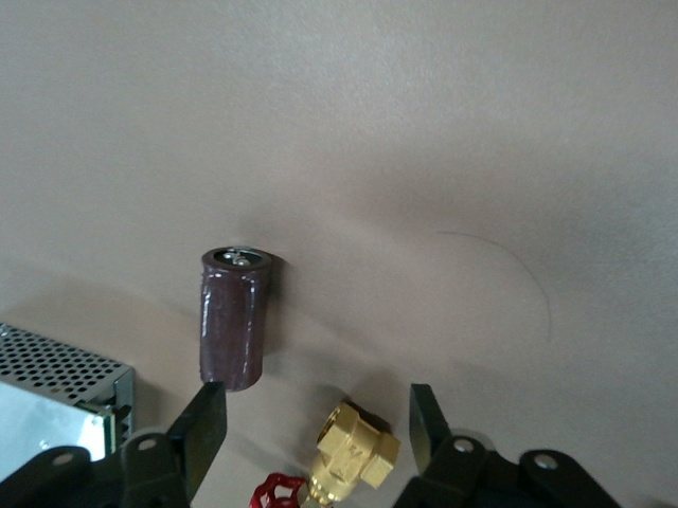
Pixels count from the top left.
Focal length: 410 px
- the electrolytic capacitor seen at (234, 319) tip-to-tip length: 7 centimetres
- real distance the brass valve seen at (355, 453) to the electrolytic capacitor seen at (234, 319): 8 centimetres
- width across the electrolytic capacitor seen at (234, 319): 3 centimetres
